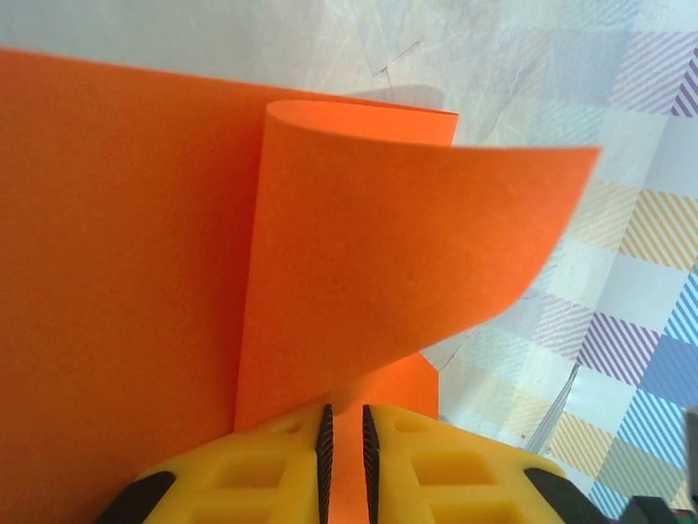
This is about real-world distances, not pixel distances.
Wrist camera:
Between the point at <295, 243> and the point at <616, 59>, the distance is 0.216m.
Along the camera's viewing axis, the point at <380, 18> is 0.070m out.
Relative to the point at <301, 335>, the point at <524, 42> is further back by 0.047m.
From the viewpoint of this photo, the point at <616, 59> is 0.200m away.
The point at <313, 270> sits 0.062m from the camera.
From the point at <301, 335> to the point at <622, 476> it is 0.762m.
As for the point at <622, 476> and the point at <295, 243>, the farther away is the point at <622, 476>.
